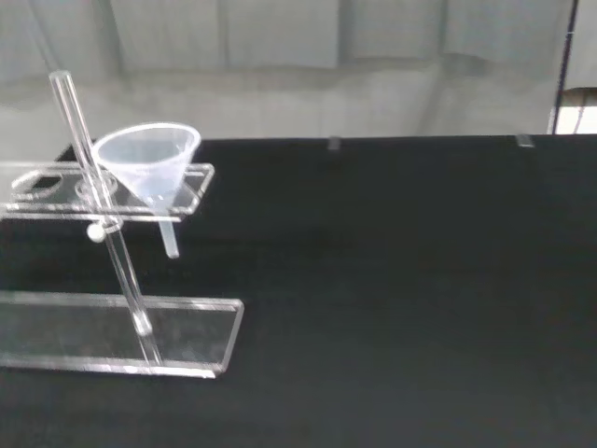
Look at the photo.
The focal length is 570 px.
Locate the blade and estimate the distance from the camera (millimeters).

I can't tell, because I don't see any blade.

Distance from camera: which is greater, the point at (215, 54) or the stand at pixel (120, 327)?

The point at (215, 54)

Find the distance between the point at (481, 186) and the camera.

807mm

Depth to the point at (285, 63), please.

1049mm

